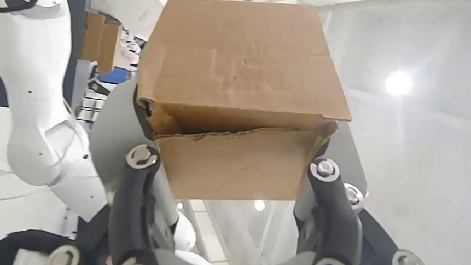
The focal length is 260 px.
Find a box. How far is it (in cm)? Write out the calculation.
Location: (241, 91)
Edges: (138, 98), (345, 101)
Apparent size = sqrt((345 - 138)^2 + (101 - 98)^2) = 207 px
Actual size ≈ 7.6 cm
Distance from the camera = focal length * actual size / apparent size = 260 * 7.6 / 207 = 9.5 cm
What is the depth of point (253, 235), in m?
6.977
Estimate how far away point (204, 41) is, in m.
0.117
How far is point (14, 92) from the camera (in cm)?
40.9
